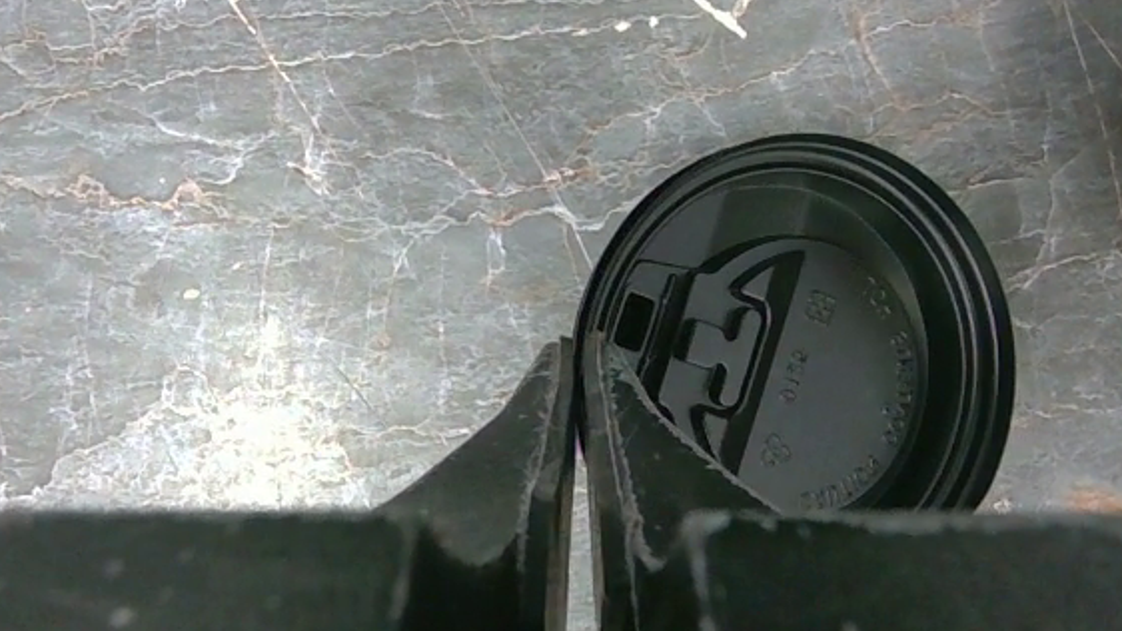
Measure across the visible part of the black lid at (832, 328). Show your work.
Physical size: about 8.4 cm
Opposite edges: (662, 186), (996, 465)
Size in the image = sqrt((996 - 662)^2 + (465 - 186)^2) = 435 px
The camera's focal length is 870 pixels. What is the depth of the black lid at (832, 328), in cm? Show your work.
Distance from the camera = focal length * physical size / size in the image = 870 * 8.4 / 435 = 16.8 cm
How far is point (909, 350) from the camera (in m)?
0.174
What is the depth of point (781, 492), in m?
0.173
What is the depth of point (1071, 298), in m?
0.195
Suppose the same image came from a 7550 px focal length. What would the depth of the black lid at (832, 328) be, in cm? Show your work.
Distance from the camera = focal length * physical size / size in the image = 7550 * 8.4 / 435 = 145.8 cm
